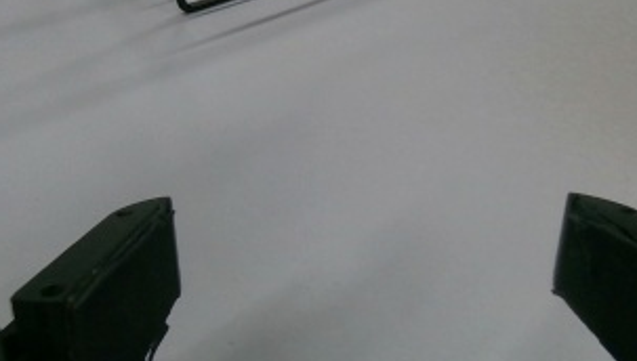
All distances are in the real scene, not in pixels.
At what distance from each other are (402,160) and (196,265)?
8.8 centimetres

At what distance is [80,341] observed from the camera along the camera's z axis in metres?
0.06

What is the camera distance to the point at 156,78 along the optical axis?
197mm

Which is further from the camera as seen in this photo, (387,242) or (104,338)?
(387,242)

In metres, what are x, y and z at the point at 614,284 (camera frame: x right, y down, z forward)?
(0.050, 0.018, 0.076)

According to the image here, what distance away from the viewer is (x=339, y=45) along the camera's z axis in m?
0.23

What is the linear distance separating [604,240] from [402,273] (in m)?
0.08

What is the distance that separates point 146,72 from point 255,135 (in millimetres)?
60

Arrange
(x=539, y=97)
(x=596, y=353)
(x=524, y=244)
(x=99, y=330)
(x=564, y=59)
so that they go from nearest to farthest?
(x=99, y=330) < (x=596, y=353) < (x=524, y=244) < (x=539, y=97) < (x=564, y=59)

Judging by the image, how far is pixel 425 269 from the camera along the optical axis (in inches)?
5.94

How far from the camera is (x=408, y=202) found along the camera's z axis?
16.8cm

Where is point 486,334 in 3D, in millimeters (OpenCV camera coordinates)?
(52, 47, 138)

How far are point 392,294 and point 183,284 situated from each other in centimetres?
6.5

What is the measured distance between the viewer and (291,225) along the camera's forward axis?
157mm

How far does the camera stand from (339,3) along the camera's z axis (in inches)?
9.81

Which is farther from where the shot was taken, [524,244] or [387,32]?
[387,32]

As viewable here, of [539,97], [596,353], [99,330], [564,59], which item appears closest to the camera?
[99,330]

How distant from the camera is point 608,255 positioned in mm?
77

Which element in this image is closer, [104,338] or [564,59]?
[104,338]

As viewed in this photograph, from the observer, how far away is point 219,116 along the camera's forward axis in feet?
0.61

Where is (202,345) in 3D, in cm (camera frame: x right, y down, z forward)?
(-3.3, 4.7, 12.9)

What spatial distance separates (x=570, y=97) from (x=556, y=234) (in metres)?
0.09

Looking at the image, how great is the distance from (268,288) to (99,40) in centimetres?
14.6
